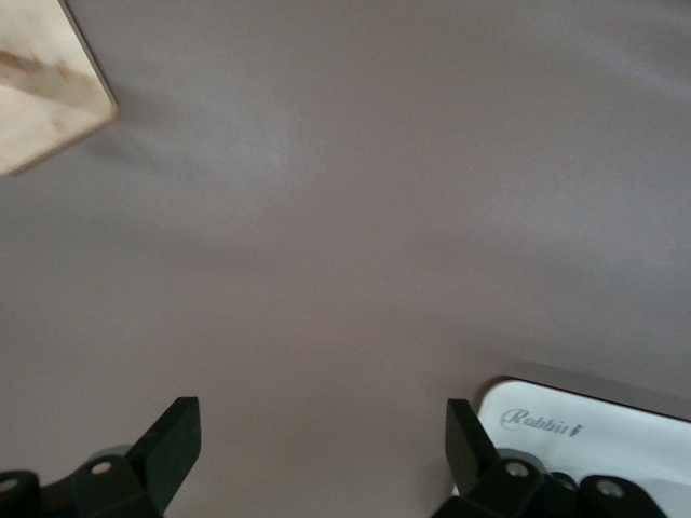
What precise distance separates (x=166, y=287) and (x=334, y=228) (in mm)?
203

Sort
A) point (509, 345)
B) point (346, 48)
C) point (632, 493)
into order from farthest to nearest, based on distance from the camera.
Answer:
point (509, 345) → point (346, 48) → point (632, 493)

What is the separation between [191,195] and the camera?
0.455 m

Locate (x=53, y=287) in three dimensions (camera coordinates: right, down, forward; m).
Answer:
(-0.344, 0.028, 0.483)

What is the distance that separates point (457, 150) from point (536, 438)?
332 millimetres

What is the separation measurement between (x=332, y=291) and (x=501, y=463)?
0.357 m

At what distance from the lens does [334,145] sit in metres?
0.436

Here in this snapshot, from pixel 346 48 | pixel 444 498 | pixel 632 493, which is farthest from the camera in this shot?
pixel 444 498

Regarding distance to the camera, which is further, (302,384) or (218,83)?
(302,384)

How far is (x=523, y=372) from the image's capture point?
460mm

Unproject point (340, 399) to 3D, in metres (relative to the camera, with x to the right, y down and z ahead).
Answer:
(-0.009, 0.156, 0.479)

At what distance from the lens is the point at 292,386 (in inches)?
18.94

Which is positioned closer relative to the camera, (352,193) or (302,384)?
(352,193)

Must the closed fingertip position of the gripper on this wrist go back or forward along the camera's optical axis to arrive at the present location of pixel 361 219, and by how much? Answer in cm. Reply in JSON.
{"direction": "forward", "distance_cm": 28.2}

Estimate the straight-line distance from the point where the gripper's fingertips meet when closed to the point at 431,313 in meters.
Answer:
0.309

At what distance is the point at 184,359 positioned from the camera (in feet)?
1.592

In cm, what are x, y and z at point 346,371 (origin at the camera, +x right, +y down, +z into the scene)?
(-0.3, 12.3, 47.4)

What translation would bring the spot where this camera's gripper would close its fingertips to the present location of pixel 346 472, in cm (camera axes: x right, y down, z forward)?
(0.7, 18.5, 32.9)

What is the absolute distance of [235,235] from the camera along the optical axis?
459 millimetres

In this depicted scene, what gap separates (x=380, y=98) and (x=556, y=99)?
17.4 cm

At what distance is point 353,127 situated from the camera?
431 mm

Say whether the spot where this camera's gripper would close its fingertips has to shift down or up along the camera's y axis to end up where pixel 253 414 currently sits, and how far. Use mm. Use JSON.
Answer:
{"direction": "down", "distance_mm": 116}

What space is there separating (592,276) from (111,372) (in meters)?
0.553

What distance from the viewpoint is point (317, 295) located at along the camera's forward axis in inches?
18.21

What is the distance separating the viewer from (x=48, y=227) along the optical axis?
472mm

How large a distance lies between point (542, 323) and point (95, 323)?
50.7cm
